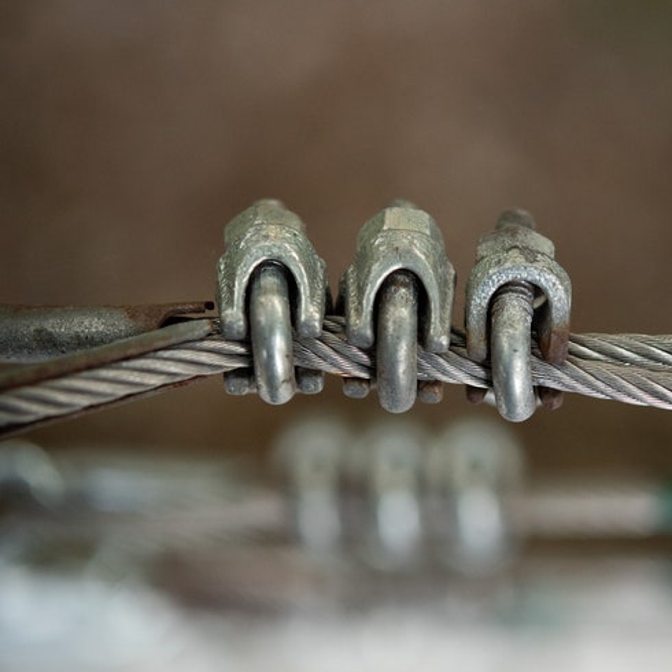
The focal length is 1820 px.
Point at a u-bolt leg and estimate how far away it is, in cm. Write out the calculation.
Location: (397, 342)
Edges: (395, 412), (398, 270)
Size in pixels = sqrt((398 - 395)^2 + (412 - 270)^2) = 142 px
Physical size ≈ 3.9 cm
Depth = focal length * physical size / size in pixels = 1820 * 3.9 / 142 = 50.0 cm
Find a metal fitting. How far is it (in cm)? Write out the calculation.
Location: (399, 299)
Edges: (394, 412), (399, 200)
Size in pixels = sqrt((399 - 394)^2 + (412 - 200)^2) = 212 px
Physical size ≈ 5.8 cm
Depth = focal length * physical size / size in pixels = 1820 * 5.8 / 212 = 49.8 cm
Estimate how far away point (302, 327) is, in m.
0.502
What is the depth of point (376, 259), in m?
0.499
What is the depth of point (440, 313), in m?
0.505
